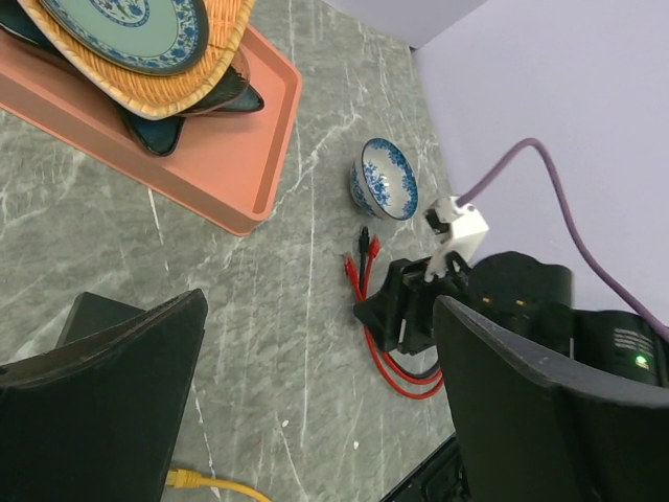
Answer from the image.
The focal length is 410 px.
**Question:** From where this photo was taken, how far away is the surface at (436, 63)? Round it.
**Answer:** 85 cm

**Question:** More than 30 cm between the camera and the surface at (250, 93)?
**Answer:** Yep

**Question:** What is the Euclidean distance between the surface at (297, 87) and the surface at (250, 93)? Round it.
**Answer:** 10 cm

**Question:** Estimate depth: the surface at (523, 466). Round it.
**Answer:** 8 cm

